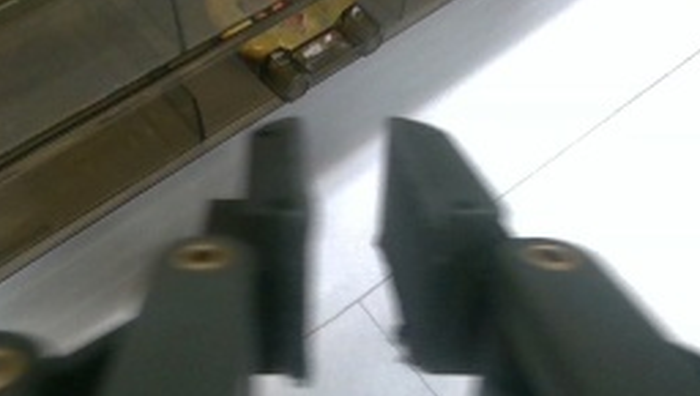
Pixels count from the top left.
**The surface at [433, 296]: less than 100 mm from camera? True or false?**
True

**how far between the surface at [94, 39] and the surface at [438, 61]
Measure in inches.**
I'd say 4.1 in.

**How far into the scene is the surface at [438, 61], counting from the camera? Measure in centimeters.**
Estimated at 18.1 cm.

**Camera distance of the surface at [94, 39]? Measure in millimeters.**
107 mm from the camera.

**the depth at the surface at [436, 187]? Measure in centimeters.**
9.1 cm.

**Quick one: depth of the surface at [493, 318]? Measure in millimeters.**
Roughly 82 mm from the viewpoint.

